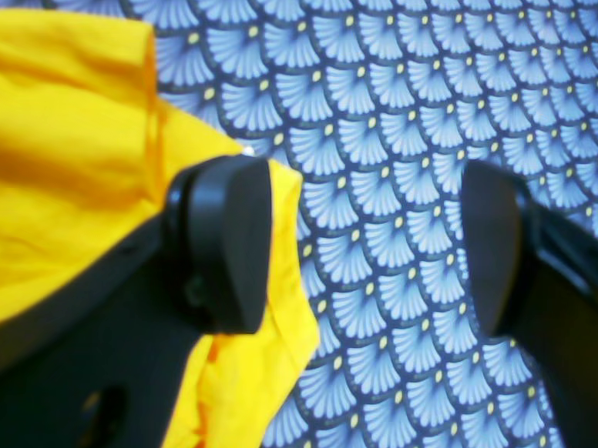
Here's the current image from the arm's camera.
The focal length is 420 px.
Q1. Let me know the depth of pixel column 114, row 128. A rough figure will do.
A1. ~15 cm

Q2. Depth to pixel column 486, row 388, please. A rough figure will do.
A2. ~23 cm

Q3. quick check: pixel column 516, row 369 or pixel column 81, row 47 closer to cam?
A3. pixel column 81, row 47

